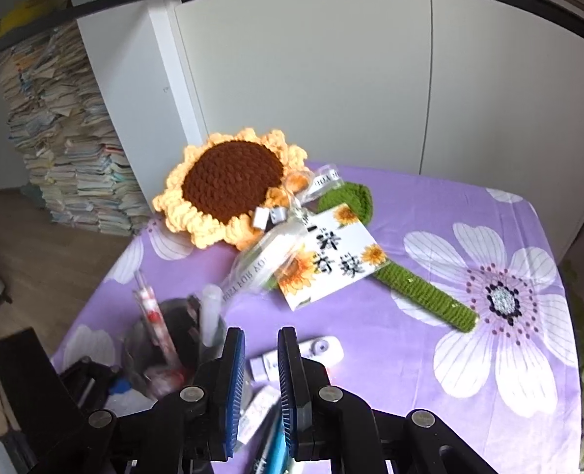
A straight line from the crochet sunflower @ (231, 182) to the point at (101, 274) would be 101.9 cm long.
The actual distance between the point at (472, 286) and the point at (54, 259) is close to 158.9 cm.
The point at (82, 302) has a depth from the camera of 94.9 cm.
When the point at (170, 182) and the crochet sunflower @ (231, 182) are compared by camera distance, the farther is the point at (170, 182).
From the look of it, the point at (363, 29) is 46.7 cm from the camera.
The point at (82, 302) and the point at (170, 182) are 90.4 cm apart.
From the viewpoint of this photo, the point at (54, 259) is 113.4 cm away.
